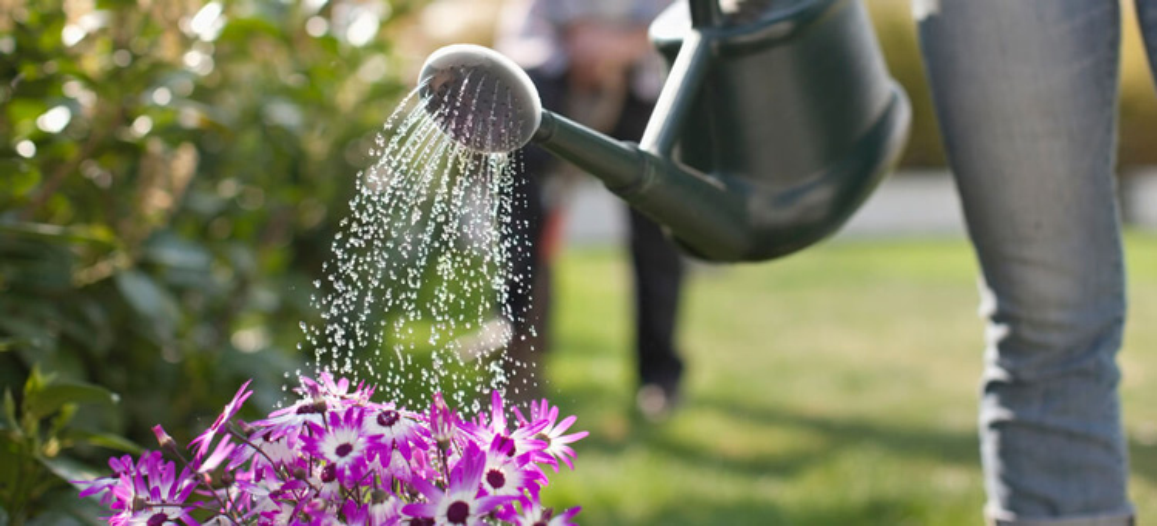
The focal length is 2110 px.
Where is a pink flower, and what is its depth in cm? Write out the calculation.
Location: (221, 420)
Endpoints: (196, 457), (252, 380)
Size in the image = sqrt((252 - 196)^2 + (457 - 380)^2) = 95 px
True size: about 6.1 cm
Distance = focal length * true size / size in the image = 2110 * 6.1 / 95 = 135.5 cm
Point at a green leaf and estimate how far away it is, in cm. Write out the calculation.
Location: (67, 397)
Endpoints: (25, 403), (118, 395)
Size in the image = sqrt((118 - 25)^2 + (403 - 395)^2) = 93 px
True size: about 7.0 cm
Distance = focal length * true size / size in the image = 2110 * 7.0 / 93 = 158.8 cm
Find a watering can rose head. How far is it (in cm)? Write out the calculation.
Location: (480, 97)
Endpoints: (425, 64), (534, 131)
Size in the image = sqrt((534 - 425)^2 + (131 - 64)^2) = 128 px
True size: about 8.6 cm
Distance = focal length * true size / size in the image = 2110 * 8.6 / 128 = 141.8 cm
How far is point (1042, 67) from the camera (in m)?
1.720
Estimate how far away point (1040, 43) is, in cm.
171.5
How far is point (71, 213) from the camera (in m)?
2.119
